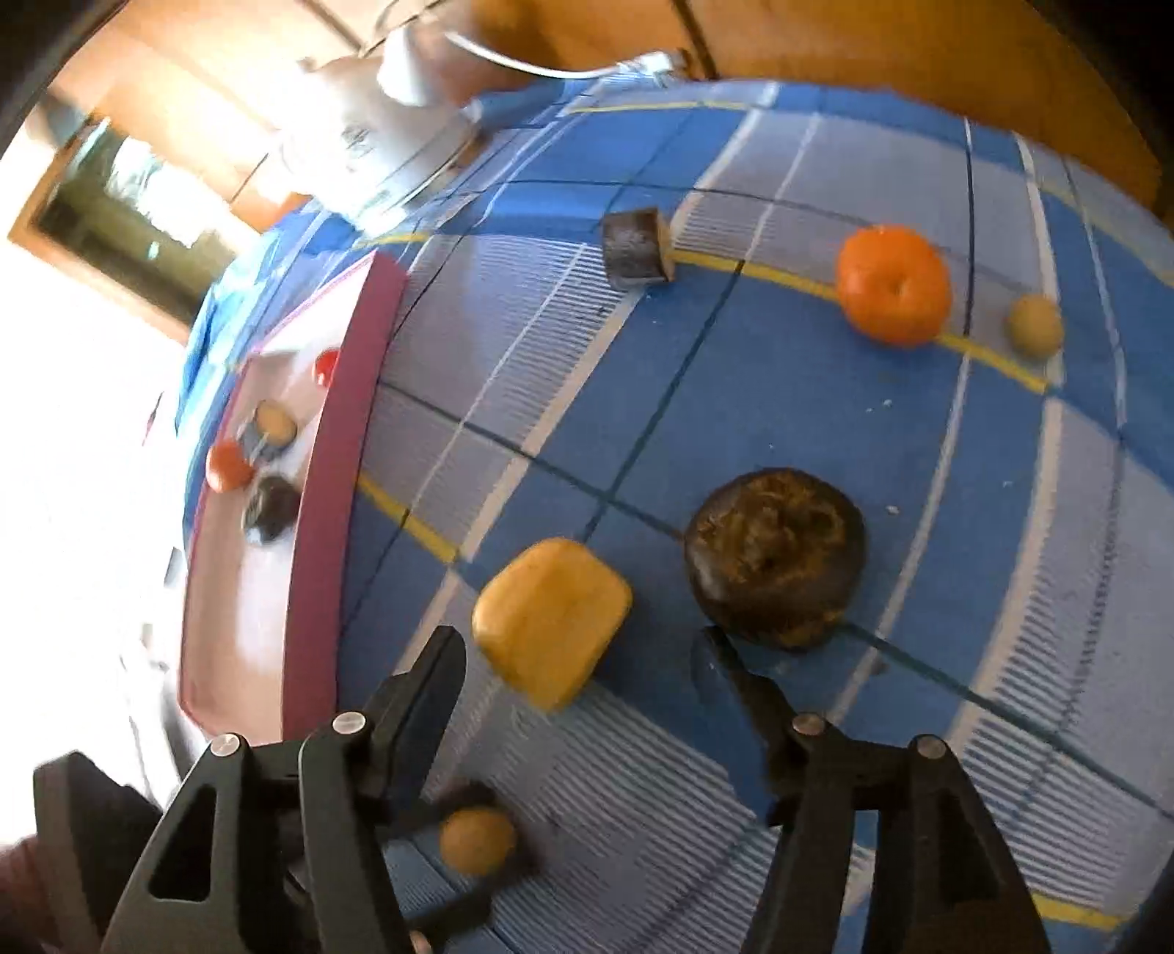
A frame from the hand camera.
Because of the dark brown round fruit @ 776,544, which side of the frame is the risky lane, right or left?
right
If only the right half of the picture were kept, would the dark brown round fruit @ 776,544 be cropped out?
no
